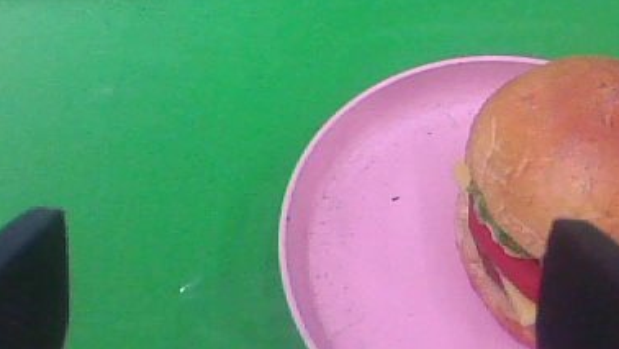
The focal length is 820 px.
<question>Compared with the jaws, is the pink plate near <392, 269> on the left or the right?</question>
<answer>Easy: right.</answer>
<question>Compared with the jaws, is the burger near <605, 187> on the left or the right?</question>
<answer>Easy: right.</answer>
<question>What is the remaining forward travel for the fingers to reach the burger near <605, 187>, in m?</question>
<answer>Something like 0.135 meters.</answer>
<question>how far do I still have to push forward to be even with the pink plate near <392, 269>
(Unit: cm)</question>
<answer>21.7 centimeters more.</answer>
